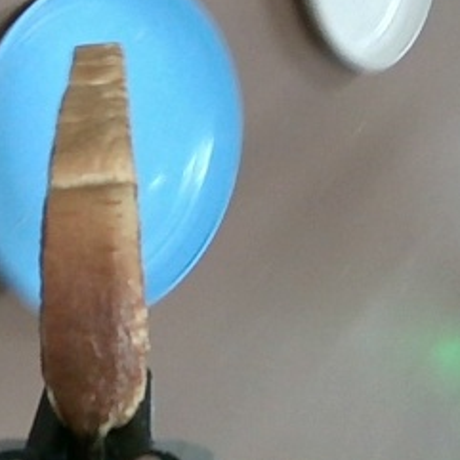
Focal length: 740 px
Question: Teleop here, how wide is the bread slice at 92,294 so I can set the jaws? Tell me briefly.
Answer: About 1.8 centimeters, judging by the image.

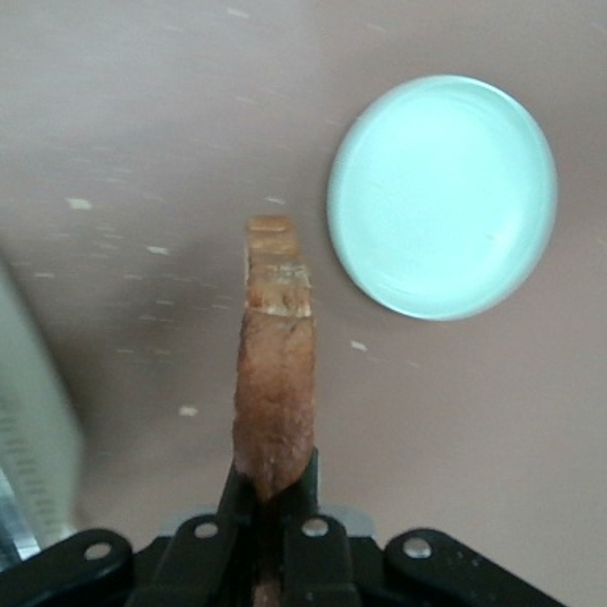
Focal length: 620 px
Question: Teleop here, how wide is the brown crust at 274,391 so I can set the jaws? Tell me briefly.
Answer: About 1.7 centimeters, judging by the image.

